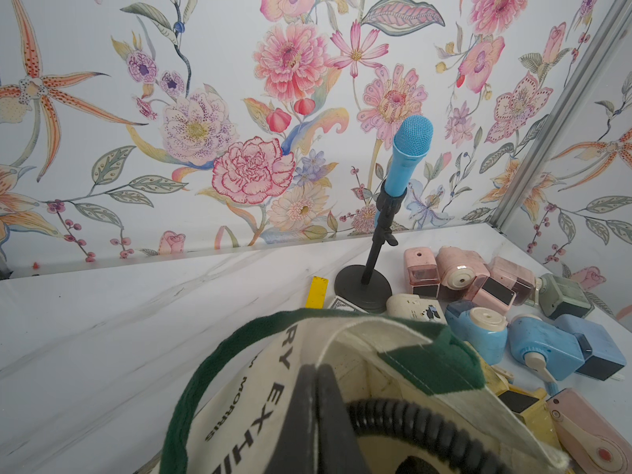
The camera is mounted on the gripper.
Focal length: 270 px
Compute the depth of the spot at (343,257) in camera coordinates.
58.6cm
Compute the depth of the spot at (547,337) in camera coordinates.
41.7cm
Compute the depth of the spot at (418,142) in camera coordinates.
32.3cm
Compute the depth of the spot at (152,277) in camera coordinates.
47.5cm
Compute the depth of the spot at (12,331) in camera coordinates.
37.3cm
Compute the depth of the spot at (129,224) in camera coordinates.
49.1cm
